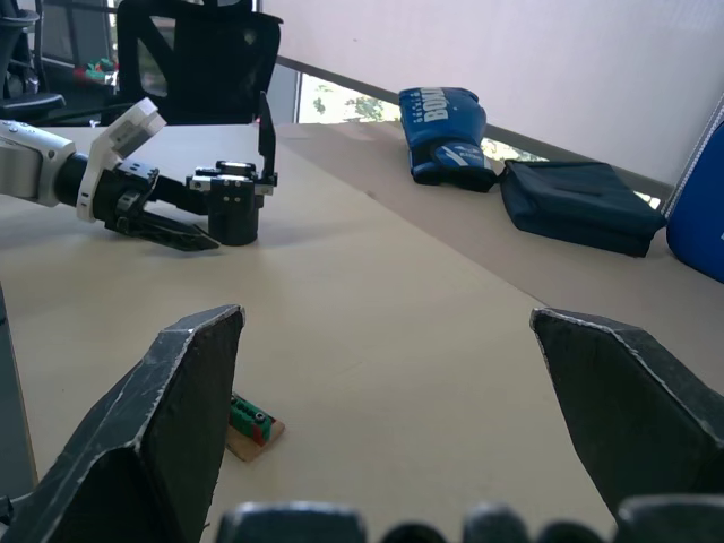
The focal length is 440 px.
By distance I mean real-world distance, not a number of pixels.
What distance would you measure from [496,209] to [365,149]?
26.9 cm

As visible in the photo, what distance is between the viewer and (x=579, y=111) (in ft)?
2.852

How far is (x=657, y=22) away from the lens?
773 mm

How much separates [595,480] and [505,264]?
1.356ft

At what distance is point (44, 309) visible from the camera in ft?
0.990

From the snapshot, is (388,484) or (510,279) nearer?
(388,484)

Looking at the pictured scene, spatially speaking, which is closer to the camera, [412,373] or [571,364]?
[571,364]

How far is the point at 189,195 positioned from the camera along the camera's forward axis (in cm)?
41.4

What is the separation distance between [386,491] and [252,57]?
1.357 m

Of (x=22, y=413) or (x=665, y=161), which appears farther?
(x=665, y=161)

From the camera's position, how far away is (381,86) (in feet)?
3.975

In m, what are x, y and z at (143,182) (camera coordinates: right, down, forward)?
(-0.190, -0.073, 0.378)

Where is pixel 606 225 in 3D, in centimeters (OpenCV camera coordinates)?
(30.0, -5.2, 55.4)

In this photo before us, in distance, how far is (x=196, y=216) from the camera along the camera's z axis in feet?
1.470

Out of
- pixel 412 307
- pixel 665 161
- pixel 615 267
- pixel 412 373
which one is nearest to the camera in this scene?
pixel 412 373

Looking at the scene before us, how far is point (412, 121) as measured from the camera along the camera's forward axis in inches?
30.04

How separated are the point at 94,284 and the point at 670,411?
367mm

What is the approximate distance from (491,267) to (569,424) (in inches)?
15.27

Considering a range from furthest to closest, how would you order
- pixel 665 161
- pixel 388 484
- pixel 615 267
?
pixel 665 161 > pixel 615 267 > pixel 388 484

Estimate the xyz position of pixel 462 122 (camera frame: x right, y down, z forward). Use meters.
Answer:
(0.161, -0.242, 0.745)

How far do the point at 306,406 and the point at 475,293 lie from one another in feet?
0.691

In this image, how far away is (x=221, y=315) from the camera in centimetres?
9.2

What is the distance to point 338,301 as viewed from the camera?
0.363m
